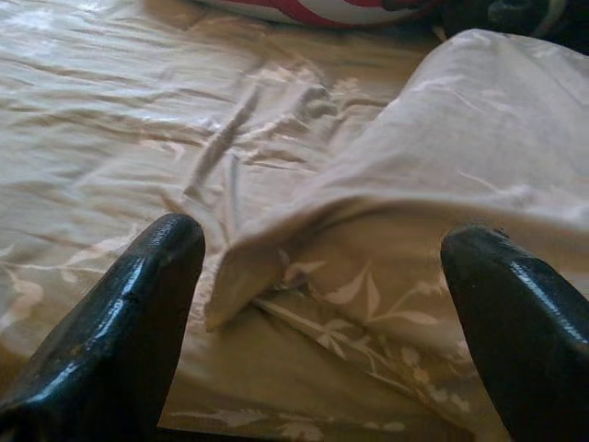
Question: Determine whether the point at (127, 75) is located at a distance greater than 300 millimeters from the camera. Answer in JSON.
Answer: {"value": true}

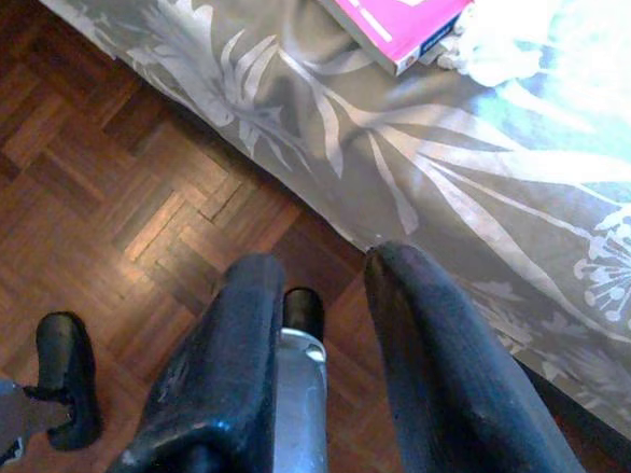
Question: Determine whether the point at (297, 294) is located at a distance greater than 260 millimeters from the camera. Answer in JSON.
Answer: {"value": true}

